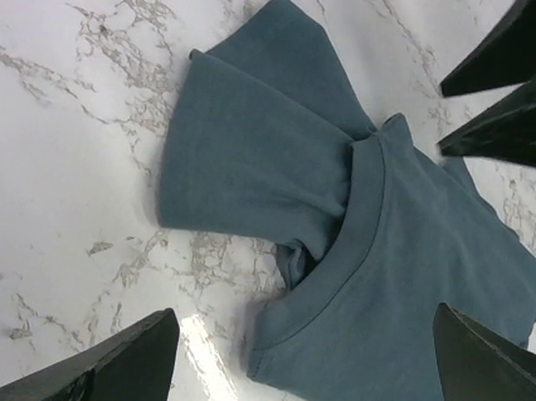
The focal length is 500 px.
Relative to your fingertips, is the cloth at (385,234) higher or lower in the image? Higher
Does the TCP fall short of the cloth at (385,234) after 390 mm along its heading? No
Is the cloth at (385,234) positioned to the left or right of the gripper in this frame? Right
